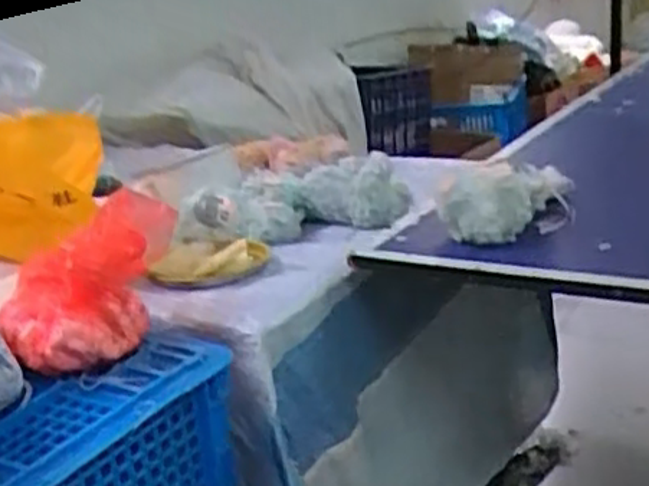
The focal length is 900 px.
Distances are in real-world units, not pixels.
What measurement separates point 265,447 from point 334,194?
35.1 cm

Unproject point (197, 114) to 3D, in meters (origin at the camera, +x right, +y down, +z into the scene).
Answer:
(-0.199, -0.203, 1.410)

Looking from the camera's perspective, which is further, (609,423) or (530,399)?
(609,423)

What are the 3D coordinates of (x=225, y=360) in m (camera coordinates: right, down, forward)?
(-0.087, 0.103, 0.788)

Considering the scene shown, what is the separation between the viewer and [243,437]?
32.65 inches

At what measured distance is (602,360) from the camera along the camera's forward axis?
5.567ft

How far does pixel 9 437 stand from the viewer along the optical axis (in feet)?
2.232

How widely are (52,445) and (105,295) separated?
138 mm

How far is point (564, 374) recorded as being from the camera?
1.810 metres

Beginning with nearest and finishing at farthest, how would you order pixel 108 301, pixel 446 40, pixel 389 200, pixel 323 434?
pixel 108 301 < pixel 323 434 < pixel 389 200 < pixel 446 40

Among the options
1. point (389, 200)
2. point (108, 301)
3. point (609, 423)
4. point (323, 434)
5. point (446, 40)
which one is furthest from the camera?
point (446, 40)

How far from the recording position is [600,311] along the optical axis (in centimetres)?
165.2

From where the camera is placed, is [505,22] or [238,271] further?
[505,22]

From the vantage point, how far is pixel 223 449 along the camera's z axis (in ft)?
2.651

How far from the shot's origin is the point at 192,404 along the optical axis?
0.749 meters

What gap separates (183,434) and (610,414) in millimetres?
1189

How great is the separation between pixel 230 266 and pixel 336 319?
0.402 ft

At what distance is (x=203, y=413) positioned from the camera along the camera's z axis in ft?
2.517

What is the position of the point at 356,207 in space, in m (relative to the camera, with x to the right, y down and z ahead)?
(0.038, -0.042, 1.072)

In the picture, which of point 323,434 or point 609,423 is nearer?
point 323,434

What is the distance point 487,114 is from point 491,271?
77.19 inches

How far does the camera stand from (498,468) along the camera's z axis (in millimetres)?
1355

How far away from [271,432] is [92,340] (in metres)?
0.197
